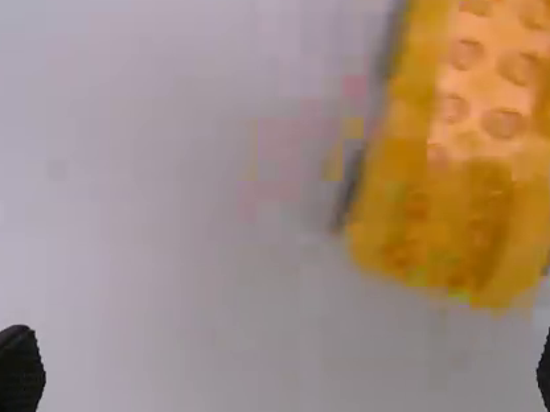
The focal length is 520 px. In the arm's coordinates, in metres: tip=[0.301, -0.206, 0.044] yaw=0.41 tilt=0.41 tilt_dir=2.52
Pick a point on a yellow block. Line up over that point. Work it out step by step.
Yellow block: at (479, 127)
Going straight down, the gripper lands at: (340, 248)
Gap right in the picture: about 0.037 m
Gap up in the picture: about 0.040 m
Picture right, in the arm's axes = (cos(yaw), sin(yaw)) = (cos(0.41), sin(0.41)) = (0.917, 0.399)
Picture up, in the arm's axes = (-sin(yaw), cos(yaw)) = (-0.399, 0.917)
Move = gap right * picture right + gap up * picture up = 0.037 * (0.917, 0.399) + 0.040 * (-0.399, 0.917) = (0.018, 0.051) m
Target = tip + move = (0.301, -0.206) + (0.018, 0.051) = (0.319, -0.155) m
Length of the move = sqrt(0.018^2 + 0.051^2) = 0.054 m
Lined up to begin with (within 0.02 m)? 0.054 >= 0.02, so no
